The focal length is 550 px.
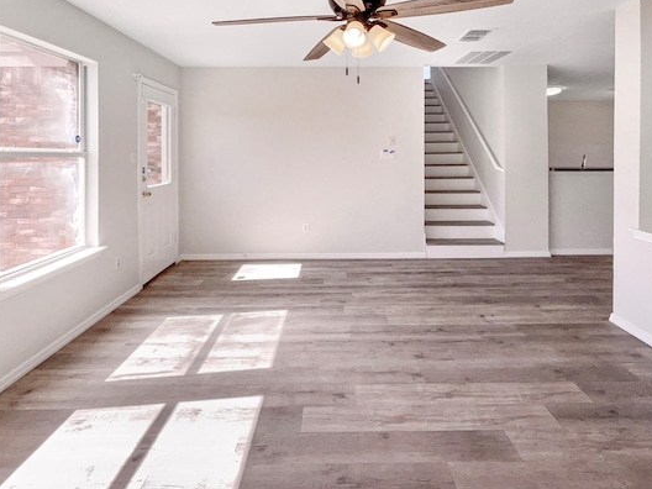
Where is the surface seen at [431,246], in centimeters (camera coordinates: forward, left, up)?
(723, -139, -3)

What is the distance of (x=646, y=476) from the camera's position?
7.08ft

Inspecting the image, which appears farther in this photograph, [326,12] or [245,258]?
[245,258]

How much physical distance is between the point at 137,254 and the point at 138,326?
1.41 meters

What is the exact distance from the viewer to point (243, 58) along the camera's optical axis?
6374mm

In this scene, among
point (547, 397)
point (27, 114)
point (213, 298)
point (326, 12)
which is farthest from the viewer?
point (213, 298)

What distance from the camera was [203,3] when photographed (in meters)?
4.13

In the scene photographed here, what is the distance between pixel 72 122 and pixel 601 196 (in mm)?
6433

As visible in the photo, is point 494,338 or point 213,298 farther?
point 213,298

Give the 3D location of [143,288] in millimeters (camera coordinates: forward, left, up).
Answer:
(5656, 1864, -450)

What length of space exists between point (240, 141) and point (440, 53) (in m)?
2.70

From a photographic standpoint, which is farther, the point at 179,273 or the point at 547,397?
the point at 179,273

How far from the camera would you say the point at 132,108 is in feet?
17.4

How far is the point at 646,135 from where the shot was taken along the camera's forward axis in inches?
156

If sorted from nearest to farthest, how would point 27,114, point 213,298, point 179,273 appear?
1. point 27,114
2. point 213,298
3. point 179,273

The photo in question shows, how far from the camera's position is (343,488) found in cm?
211

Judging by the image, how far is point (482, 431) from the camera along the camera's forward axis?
256 centimetres

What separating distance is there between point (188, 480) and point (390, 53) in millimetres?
5175

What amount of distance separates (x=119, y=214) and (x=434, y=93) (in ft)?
23.0

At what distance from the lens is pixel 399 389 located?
3063mm

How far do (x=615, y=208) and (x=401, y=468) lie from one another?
3156 millimetres

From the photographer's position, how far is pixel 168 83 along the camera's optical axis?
6.48 m

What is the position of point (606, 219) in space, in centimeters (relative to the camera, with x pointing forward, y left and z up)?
(737, -378, 34)
